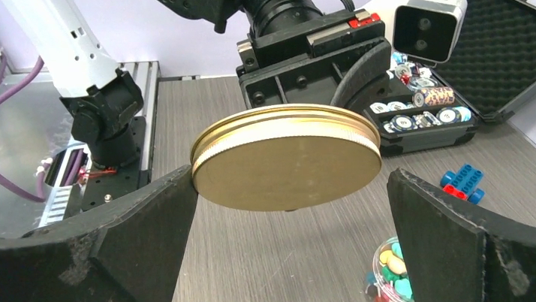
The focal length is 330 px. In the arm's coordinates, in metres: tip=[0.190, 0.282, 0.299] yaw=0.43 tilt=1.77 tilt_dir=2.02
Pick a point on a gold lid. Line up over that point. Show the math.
Gold lid: at (283, 158)
Going straight down, the gripper lands: below the picture
Gap right in the picture ≈ -0.006 m
Gap up in the picture ≈ -0.015 m, ignoring height (the point only appears above the landing spot because of the viewpoint)
Picture right, in the arm's axes = (cos(yaw), sin(yaw)) = (cos(0.43), sin(0.43)) = (0.909, 0.417)
Picture up, in the arm's axes = (-sin(yaw), cos(yaw)) = (-0.417, 0.909)
Move = gap right × picture right + gap up × picture up = -0.006 × (0.909, 0.417) + (-0.015) × (-0.417, 0.909) = (0.001, -0.016) m
Target = tip + move = (0.190, 0.282) + (0.001, -0.016) = (0.191, 0.266) m
Length of the move = √(0.001² + (-0.016)²) = 0.016 m
Lined up to begin with (within 0.02 m)? 0.016 < 0.02, so yes
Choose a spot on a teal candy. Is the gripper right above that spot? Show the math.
Teal candy: at (402, 294)
Going straight down, the gripper lands: below the picture
Gap right in the picture ≈ 0.146 m
Gap up in the picture ≈ 0.064 m
Picture right, in the arm's axes = (cos(yaw), sin(yaw)) = (cos(0.43), sin(0.43)) = (0.909, 0.417)
Picture up, in the arm's axes = (-sin(yaw), cos(yaw)) = (-0.417, 0.909)
Move = gap right × picture right + gap up × picture up = 0.146 × (0.909, 0.417) + 0.064 × (-0.417, 0.909) = (0.106, 0.119) m
Target = tip + move = (0.190, 0.282) + (0.106, 0.119) = (0.296, 0.401) m
Length of the move = √(0.106² + 0.119²) = 0.159 m
Lined up (within 0.02 m)? 0.159 ≥ 0.02, so no
